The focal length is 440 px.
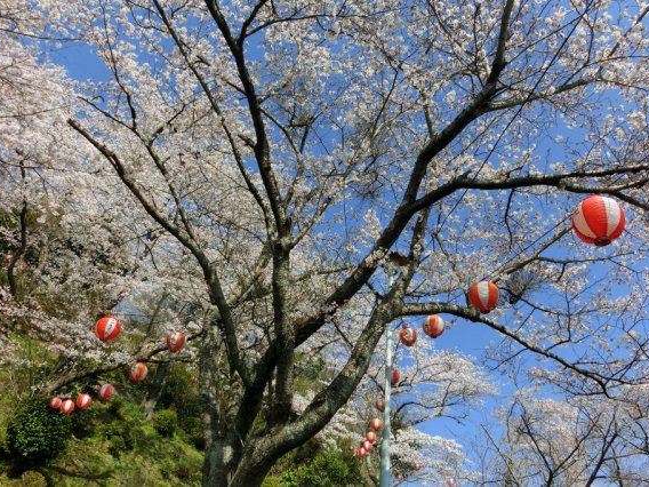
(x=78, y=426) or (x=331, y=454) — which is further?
(x=331, y=454)

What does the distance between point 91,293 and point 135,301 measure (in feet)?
5.96

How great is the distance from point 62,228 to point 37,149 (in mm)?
3224

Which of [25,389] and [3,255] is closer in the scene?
[25,389]

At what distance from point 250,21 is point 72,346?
8926 mm

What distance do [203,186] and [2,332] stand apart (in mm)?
6369

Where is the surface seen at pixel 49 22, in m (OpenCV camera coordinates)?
(-3.42, -2.75, 5.53)

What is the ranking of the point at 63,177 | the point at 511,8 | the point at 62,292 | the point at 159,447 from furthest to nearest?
the point at 159,447, the point at 62,292, the point at 63,177, the point at 511,8

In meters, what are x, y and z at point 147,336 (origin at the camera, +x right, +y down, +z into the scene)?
(-4.58, 2.42, 11.49)

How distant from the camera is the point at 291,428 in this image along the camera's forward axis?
354 centimetres

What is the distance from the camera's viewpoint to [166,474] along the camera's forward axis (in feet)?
39.2

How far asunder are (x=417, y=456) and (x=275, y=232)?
1487 centimetres

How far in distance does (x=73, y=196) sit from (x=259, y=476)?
8.04 m

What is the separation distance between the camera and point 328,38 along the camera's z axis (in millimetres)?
4676

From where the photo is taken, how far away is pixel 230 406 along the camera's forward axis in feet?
16.8

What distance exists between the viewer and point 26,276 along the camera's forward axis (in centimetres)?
1130

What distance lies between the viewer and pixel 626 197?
10.8 ft

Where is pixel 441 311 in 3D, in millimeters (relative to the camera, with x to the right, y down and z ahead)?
(1156, 670, 4297)

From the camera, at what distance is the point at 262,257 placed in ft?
20.8

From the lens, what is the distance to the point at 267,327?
460 centimetres

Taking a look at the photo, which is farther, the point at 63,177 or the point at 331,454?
the point at 331,454

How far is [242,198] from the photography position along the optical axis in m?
9.05

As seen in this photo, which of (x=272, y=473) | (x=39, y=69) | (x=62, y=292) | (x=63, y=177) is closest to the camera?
(x=39, y=69)
